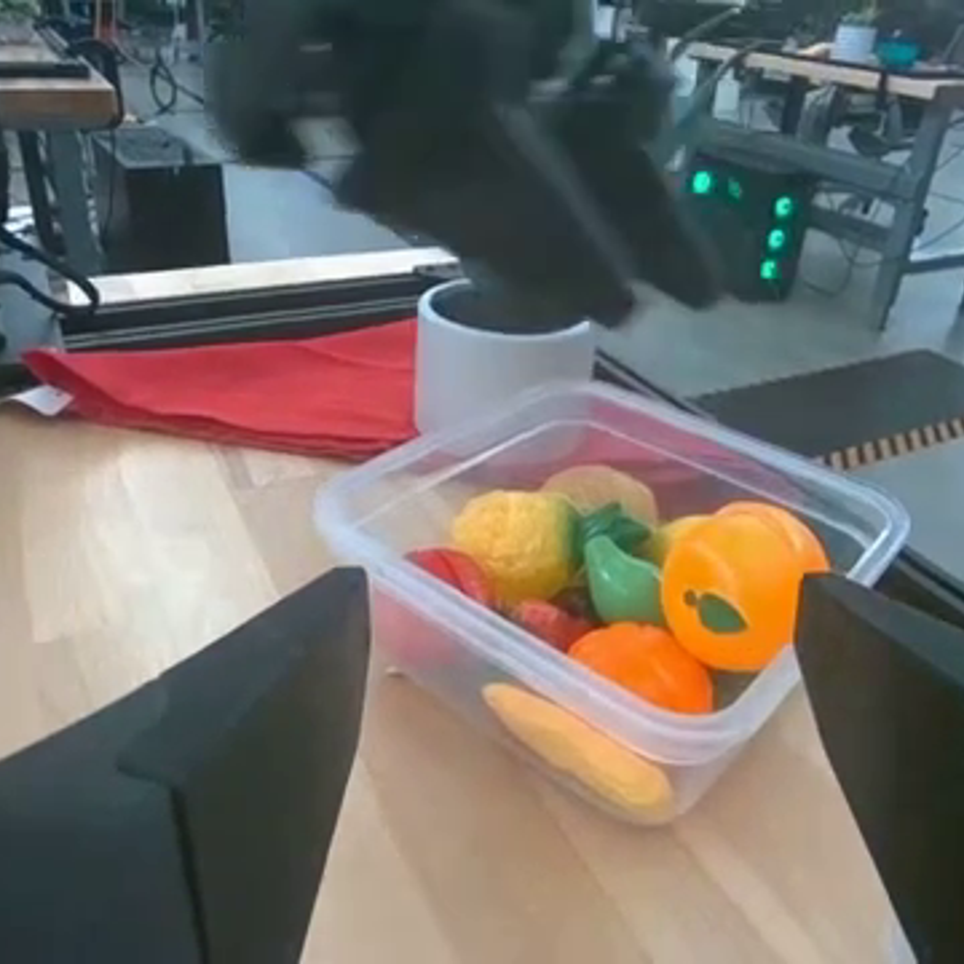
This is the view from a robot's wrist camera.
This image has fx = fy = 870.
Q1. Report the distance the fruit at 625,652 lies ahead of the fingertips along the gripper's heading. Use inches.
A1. The gripper's remaining advance to be level with the fruit at 625,652 is 6 inches.

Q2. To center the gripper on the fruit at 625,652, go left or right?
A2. With the gripper as reference, the fruit at 625,652 sits to the right.

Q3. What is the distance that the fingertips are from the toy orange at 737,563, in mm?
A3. The toy orange at 737,563 lies roughly 186 millimeters from the fingertips.

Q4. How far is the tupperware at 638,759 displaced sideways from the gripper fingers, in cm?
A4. The sideways correction needed to align the end effector with the tupperware at 638,759 is 3 centimeters right.

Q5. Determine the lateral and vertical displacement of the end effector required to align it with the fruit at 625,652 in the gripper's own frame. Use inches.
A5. To center the fruit at 625,652 on the tool axis, the gripper moves 1 inch right and 4 inches down.

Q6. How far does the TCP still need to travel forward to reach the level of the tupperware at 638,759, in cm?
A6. In the pointing direction, the distance still to close between the jaws and the tupperware at 638,759 is 12 centimeters.

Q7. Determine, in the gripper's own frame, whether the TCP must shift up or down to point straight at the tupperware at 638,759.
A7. In the end effector's frame, the vertical direction toward the tupperware at 638,759 is down.

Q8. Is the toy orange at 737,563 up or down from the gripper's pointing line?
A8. To aim directly at the toy orange at 737,563, the end effector must shift, in its own frame, down.

